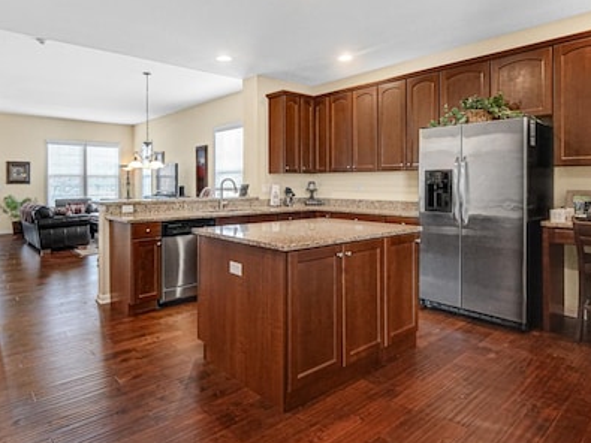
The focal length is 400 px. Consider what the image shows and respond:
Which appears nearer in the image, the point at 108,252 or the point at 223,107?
the point at 108,252

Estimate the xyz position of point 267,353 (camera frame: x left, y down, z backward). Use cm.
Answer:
(17, 72, -230)

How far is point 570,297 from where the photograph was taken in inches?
153

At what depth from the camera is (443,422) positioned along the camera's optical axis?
2216 mm

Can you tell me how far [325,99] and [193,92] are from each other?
104 inches

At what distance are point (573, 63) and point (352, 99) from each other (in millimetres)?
2275

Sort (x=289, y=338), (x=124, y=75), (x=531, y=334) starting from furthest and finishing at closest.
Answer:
(x=124, y=75) > (x=531, y=334) > (x=289, y=338)

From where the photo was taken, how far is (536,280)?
3.57 meters

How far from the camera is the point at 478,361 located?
2.95 metres

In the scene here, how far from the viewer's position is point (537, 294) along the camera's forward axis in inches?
142

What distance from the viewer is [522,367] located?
2.88 m

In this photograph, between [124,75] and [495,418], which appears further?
[124,75]

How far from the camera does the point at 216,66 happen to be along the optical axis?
4762 millimetres

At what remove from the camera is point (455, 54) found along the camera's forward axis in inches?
171

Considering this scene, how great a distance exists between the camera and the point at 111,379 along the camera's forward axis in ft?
8.15

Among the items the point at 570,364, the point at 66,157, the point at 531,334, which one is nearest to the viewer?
the point at 570,364

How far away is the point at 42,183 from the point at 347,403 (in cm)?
935

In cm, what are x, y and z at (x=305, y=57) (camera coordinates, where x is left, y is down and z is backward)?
(-10, -190, -450)

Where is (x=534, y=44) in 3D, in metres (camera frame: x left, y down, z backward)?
(-2.08, -1.57, -3.59)

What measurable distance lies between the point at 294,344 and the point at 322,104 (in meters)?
3.94

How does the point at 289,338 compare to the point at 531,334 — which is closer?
the point at 289,338

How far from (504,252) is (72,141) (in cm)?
966

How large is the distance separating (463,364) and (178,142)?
7.36 meters
